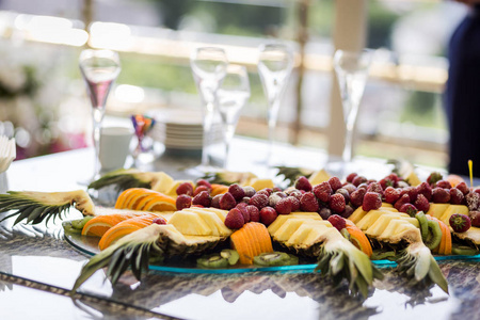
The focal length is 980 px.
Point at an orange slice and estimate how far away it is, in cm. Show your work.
Pixel: (125, 228)
Opposite edges: (98, 243), (156, 214)
Size in the image = √((156 − 98)² + (243 − 214)²) = 65 px
Real size ≈ 7.8 cm
Depth = focal length × real size ÷ size in the image = 980 × 7.8 ÷ 65 = 117.6 cm
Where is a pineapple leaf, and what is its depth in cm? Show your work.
Pixel: (124, 256)
Opposite edges: (70, 291), (160, 233)
Size in the image = √((160 − 70)² + (291 − 233)²) = 107 px
Real size ≈ 12.0 cm
Depth = focal length × real size ÷ size in the image = 980 × 12.0 ÷ 107 = 109.9 cm
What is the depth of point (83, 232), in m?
1.255
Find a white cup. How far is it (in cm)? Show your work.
Pixel: (114, 147)
Opposite edges: (108, 170), (120, 127)
Size in the image = √((120 − 108)² + (170 − 127)²) = 45 px
Real size ≈ 7.6 cm
Depth = focal length × real size ÷ size in the image = 980 × 7.6 ÷ 45 = 165.5 cm
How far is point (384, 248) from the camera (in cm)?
122.9
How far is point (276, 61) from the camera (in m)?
1.692
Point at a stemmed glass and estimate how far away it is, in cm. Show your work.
Pixel: (98, 89)
Opposite edges: (95, 178), (99, 50)
Size in the image = √((99 − 95)² + (178 − 50)²) = 128 px
Real size ≈ 19.9 cm
Depth = focal length × real size ÷ size in the image = 980 × 19.9 ÷ 128 = 152.4 cm
